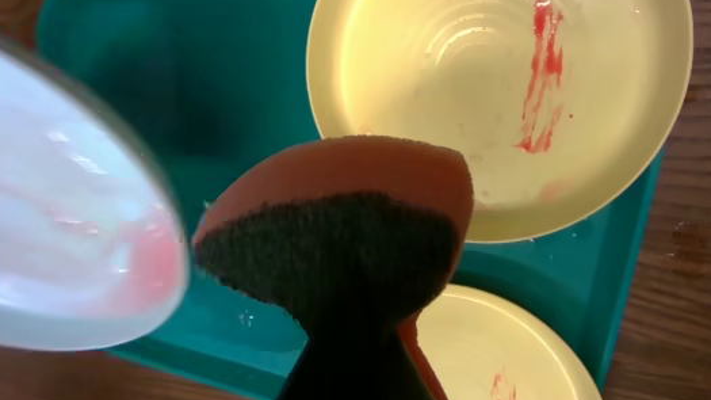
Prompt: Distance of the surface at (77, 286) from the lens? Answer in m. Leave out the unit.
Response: 0.225

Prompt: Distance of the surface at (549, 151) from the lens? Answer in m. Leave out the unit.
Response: 0.237

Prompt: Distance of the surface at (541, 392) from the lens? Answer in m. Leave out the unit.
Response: 0.274

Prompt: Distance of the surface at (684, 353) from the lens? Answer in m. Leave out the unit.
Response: 0.257

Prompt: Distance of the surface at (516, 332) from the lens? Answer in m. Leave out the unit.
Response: 0.271

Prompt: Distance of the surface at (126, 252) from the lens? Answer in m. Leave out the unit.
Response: 0.208

